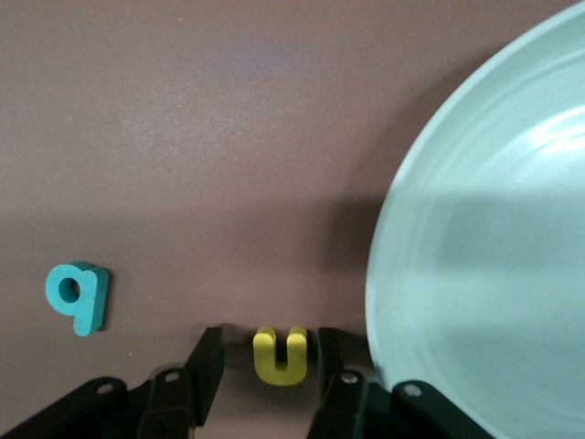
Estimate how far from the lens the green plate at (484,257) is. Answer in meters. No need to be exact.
0.14 meters
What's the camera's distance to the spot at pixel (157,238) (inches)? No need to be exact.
6 inches
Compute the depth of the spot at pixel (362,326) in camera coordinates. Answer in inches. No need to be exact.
6 inches
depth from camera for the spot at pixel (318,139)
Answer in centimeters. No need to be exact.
14 centimeters
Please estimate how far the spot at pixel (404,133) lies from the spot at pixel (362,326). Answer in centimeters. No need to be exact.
8 centimeters
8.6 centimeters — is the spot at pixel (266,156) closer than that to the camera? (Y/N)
N
